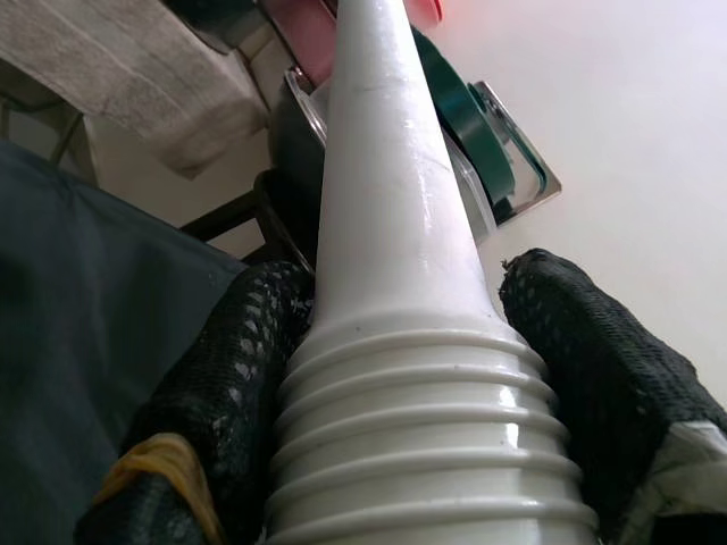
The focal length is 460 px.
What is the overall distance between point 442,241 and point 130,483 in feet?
0.19

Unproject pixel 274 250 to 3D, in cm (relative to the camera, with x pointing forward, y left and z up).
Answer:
(69.1, 13.0, 2.4)

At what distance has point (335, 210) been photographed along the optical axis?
0.09 metres

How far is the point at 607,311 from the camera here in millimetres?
66

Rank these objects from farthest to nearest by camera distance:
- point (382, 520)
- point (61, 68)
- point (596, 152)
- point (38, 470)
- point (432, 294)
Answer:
point (596, 152)
point (61, 68)
point (38, 470)
point (432, 294)
point (382, 520)

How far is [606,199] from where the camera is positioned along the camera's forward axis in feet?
2.72

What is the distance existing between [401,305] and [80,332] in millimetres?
134

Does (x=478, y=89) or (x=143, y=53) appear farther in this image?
(x=478, y=89)

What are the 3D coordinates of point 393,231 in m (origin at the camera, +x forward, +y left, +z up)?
(0.082, -0.006, 0.006)

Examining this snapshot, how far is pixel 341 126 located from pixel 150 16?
70.0 cm

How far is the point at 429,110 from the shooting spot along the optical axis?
0.12m

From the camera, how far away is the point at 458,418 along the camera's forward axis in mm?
56

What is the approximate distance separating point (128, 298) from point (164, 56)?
653mm

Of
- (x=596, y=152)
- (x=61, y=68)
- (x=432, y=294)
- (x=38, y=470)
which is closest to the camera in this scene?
(x=432, y=294)

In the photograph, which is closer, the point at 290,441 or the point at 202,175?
the point at 290,441

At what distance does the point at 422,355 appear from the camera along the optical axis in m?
0.06

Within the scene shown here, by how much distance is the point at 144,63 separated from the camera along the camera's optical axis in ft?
2.31

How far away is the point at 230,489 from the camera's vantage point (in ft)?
0.18

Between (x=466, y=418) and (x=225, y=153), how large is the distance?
0.95 metres

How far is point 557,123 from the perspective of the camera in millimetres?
889

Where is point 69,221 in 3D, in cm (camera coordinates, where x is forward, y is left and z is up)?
(18.6, 11.8, 1.8)

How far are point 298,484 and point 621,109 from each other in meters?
1.00

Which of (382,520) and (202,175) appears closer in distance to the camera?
(382,520)
